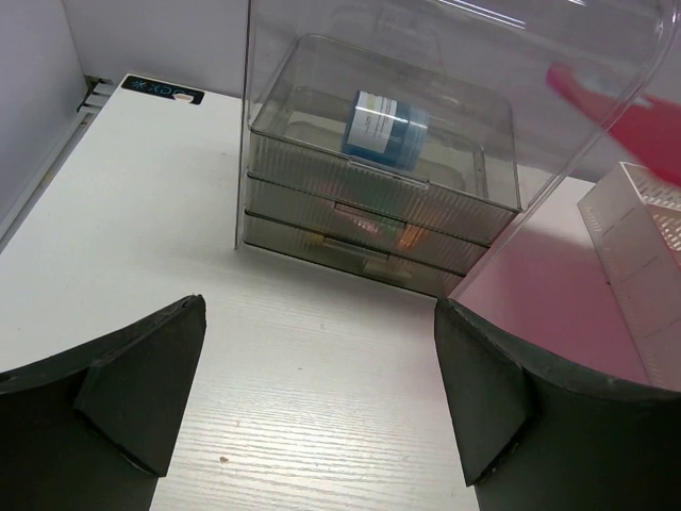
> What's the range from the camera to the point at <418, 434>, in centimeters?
It's about 38.4 cm away.
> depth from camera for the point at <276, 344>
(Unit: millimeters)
It's roughly 408 mm from the lens.
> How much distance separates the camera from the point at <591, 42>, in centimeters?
The point at <591, 42> sits about 27.2 cm away.
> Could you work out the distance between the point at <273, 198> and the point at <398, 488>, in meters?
They're about 0.281 m apart.
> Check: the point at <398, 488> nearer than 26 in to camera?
yes
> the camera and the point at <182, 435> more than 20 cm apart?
yes
